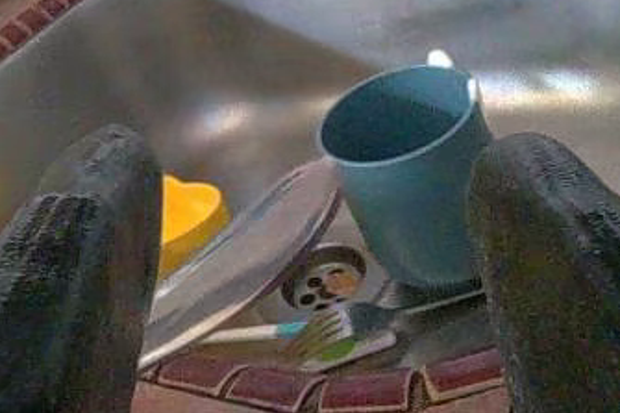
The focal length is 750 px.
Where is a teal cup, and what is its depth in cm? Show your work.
Pixel: (404, 136)
Opposite edges: (392, 275), (411, 67)
Size in the image = sqrt((411 - 392)^2 + (275 - 67)^2) = 209 px
True size ≈ 10.5 cm
Distance from the camera = focal length * true size / size in the image = 750 * 10.5 / 209 = 37.7 cm
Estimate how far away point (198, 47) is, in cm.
53.9
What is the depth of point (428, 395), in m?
0.137
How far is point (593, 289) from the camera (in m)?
0.069
